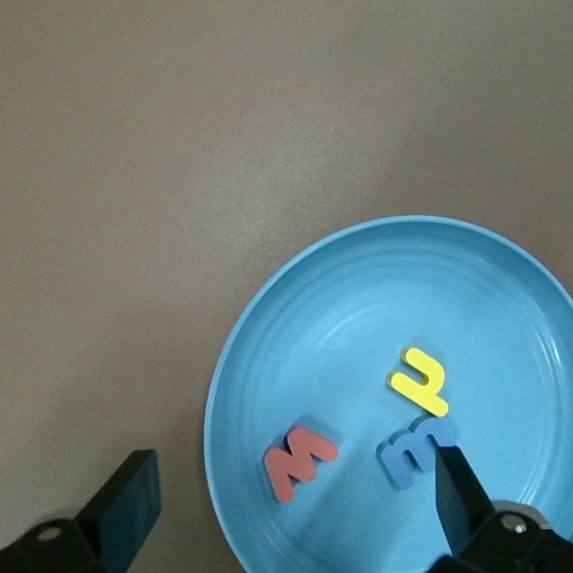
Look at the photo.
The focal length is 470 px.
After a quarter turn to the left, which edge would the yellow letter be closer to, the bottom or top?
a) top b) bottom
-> a
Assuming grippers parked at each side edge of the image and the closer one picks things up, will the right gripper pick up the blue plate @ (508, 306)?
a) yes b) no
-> a
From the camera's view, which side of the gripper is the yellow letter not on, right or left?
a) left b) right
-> a
